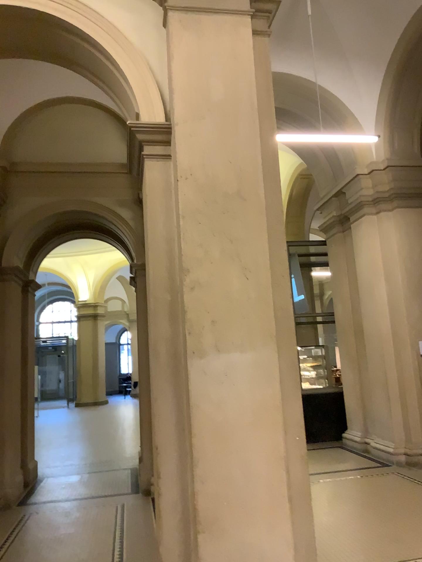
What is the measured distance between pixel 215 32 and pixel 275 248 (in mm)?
1453

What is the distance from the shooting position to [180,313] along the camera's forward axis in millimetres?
2670

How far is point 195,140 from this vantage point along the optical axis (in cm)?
288

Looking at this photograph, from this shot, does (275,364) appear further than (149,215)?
No

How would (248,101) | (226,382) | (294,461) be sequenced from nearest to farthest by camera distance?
(226,382), (294,461), (248,101)

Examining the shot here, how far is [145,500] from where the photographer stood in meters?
3.36

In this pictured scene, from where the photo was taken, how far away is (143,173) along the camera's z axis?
3.04 meters

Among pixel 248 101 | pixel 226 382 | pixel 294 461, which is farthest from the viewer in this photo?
pixel 248 101

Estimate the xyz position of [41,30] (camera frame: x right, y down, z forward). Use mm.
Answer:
(-1150, -1670, 3203)

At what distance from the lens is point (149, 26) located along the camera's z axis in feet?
10.2

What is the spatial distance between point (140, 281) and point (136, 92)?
4.02 feet

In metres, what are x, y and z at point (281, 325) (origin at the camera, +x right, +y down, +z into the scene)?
(0.44, 0.31, 2.88)

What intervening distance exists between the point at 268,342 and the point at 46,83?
254 centimetres

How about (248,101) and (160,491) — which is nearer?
(160,491)

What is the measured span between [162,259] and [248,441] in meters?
1.17

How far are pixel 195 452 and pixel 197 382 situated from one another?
1.24 feet

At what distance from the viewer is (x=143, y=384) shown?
2.87 metres

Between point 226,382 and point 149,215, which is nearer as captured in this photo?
point 226,382

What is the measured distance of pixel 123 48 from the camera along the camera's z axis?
120 inches

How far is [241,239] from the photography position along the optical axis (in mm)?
2805

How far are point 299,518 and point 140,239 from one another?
192 centimetres

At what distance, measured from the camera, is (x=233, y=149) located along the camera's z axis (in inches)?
115

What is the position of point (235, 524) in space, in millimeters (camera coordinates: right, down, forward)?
(133, 1324, 2482)
